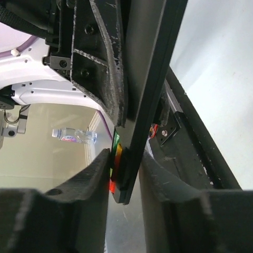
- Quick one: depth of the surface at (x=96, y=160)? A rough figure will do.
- About 11 centimetres from the camera.
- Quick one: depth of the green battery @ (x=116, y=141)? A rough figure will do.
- About 13 centimetres from the camera.
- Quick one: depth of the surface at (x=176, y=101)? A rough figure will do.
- About 48 centimetres from the camera.
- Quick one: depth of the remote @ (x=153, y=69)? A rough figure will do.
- About 8 centimetres from the camera.
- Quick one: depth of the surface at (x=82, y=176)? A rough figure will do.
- About 9 centimetres from the camera.
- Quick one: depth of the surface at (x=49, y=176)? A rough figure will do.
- About 110 centimetres from the camera.
